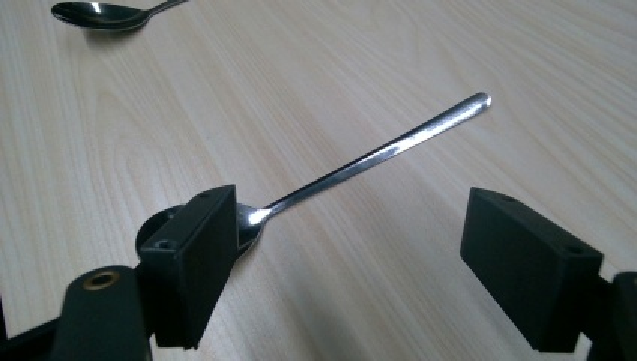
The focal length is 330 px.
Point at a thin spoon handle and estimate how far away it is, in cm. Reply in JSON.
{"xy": [473, 106], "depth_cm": 17.6}
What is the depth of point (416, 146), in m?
0.167
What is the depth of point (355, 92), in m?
0.185
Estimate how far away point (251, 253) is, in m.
0.146
